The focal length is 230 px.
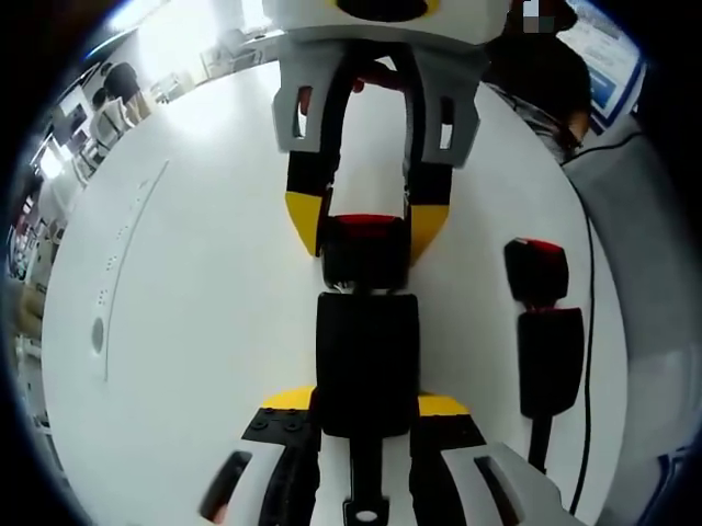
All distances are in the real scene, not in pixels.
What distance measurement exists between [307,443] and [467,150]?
0.141 meters

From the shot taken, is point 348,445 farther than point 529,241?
No

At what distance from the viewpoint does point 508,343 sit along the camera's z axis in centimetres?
13.1

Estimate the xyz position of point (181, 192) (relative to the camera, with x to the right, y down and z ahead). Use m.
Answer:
(-0.194, -0.096, 0.181)

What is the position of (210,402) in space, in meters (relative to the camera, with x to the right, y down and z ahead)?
(-0.101, 0.081, 0.115)

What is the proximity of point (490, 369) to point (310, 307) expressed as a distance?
0.123 metres

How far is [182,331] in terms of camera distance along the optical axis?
0.431ft

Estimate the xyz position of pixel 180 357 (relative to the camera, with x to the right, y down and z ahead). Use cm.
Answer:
(-13.2, 5.6, 12.5)

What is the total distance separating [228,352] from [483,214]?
0.216 meters

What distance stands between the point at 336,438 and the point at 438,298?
10.7 cm

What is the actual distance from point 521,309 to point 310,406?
0.151 m

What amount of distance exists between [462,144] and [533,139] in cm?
29.2

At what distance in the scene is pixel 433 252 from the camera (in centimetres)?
15.4

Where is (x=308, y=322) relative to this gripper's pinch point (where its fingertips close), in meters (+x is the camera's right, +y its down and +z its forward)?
(-0.035, -0.033, 0.021)

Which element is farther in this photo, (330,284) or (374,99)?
(374,99)

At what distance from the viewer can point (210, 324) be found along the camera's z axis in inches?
5.29

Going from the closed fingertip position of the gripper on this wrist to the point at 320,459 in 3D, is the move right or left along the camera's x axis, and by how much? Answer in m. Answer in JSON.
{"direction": "left", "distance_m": 0.028}

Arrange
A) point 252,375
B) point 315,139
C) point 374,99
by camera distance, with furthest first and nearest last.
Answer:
point 374,99
point 252,375
point 315,139

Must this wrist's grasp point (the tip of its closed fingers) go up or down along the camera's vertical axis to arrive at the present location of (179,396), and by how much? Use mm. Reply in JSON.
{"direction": "down", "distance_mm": 25}

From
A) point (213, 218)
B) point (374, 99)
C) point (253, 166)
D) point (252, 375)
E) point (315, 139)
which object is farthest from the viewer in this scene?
point (374, 99)

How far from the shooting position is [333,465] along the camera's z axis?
0.105 meters

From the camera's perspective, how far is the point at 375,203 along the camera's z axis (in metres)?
0.169

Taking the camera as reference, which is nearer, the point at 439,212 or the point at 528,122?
the point at 439,212

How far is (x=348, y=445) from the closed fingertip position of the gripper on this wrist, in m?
0.038

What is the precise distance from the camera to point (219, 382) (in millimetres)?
121

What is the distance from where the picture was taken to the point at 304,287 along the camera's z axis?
5.69 inches

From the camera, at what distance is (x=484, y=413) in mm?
115
